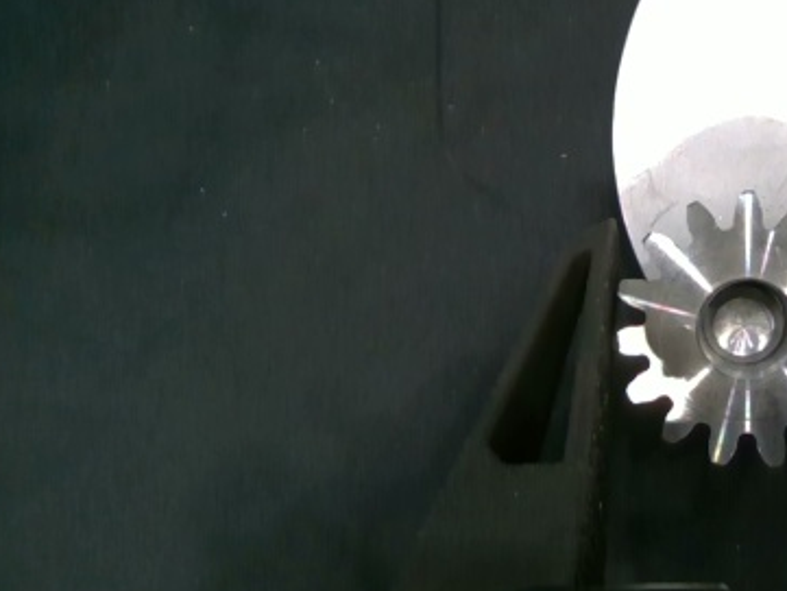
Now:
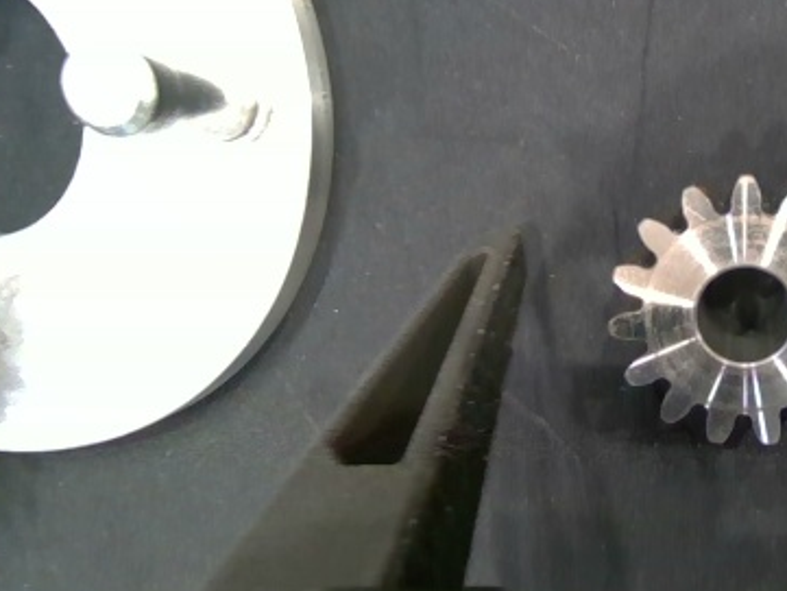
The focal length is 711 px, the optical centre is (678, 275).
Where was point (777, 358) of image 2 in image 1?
moved
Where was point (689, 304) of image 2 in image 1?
moved
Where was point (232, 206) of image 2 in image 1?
out of view
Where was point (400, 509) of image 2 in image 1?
on the gripper
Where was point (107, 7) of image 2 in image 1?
out of view
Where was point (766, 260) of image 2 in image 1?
moved
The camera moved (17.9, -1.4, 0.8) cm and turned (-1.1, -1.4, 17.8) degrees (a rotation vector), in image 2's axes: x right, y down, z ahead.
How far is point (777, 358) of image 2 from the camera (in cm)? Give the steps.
Same point in image 1: it moved, so can't triangulate
Depth ≈ 11.1 cm
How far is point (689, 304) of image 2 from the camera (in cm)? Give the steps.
Same point in image 1: it moved, so can't triangulate
Depth ≈ 11.1 cm
